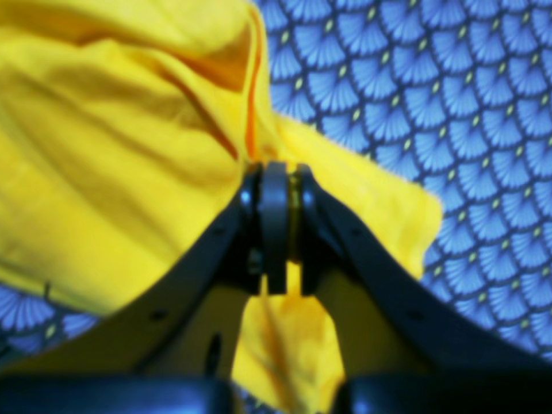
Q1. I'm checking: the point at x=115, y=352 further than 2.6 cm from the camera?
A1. yes

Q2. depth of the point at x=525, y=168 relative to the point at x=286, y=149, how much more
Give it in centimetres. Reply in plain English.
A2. Along the depth axis, the point at x=525, y=168 lies beyond the point at x=286, y=149 by 3.4 cm.

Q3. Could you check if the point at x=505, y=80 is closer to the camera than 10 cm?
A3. no

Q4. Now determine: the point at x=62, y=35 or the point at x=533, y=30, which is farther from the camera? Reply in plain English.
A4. Comparing how far the point at x=62, y=35 and the point at x=533, y=30 are from the camera, the farther is the point at x=533, y=30.

